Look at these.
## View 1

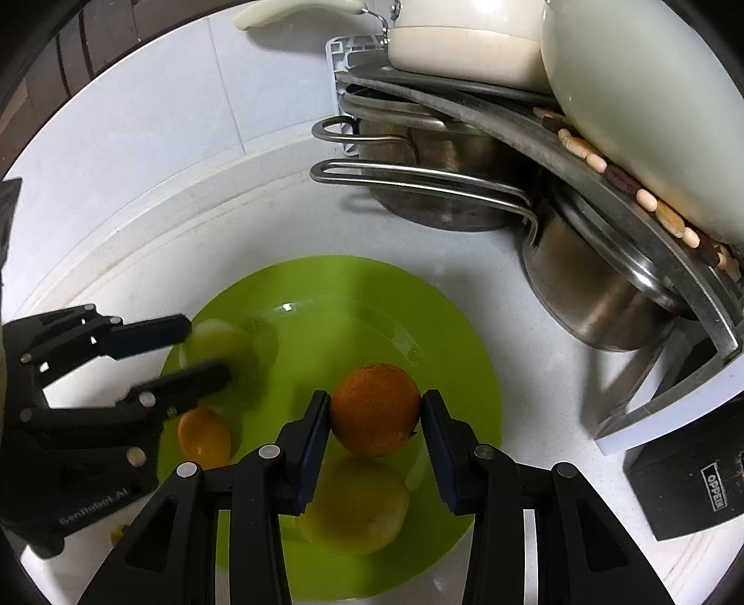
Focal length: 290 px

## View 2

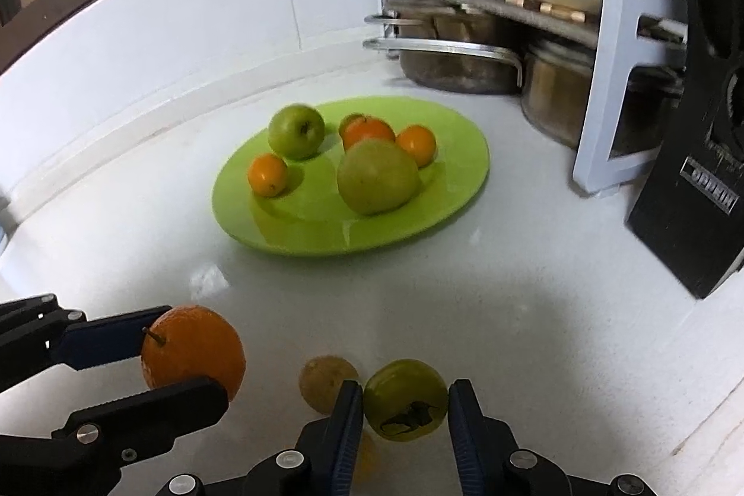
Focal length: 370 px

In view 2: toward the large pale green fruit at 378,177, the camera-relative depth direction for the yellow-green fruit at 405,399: farther
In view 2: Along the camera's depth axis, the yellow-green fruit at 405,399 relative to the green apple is closer.
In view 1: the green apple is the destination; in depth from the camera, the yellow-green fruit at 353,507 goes farther
